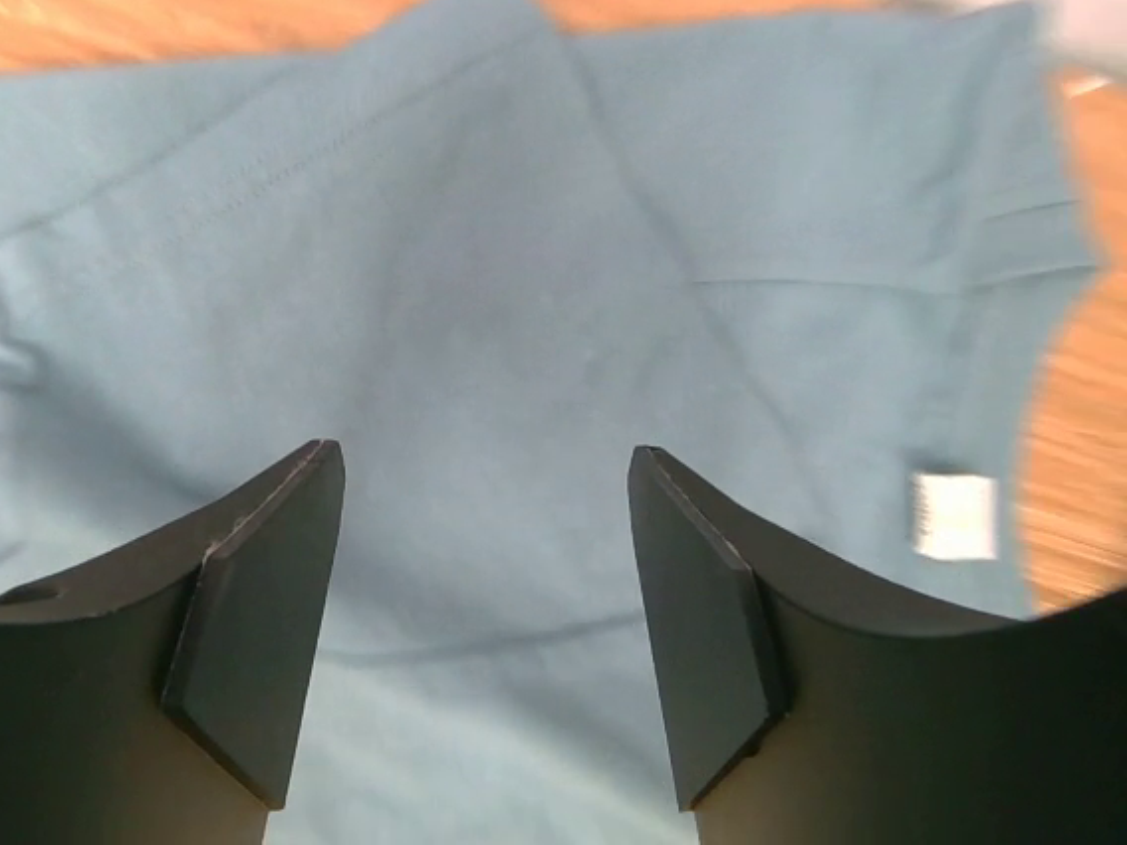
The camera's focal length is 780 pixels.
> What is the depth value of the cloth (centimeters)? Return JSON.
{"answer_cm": 23.5}
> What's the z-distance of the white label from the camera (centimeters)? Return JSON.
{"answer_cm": 24.3}
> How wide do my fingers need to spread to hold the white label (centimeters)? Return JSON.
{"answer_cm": 2.5}
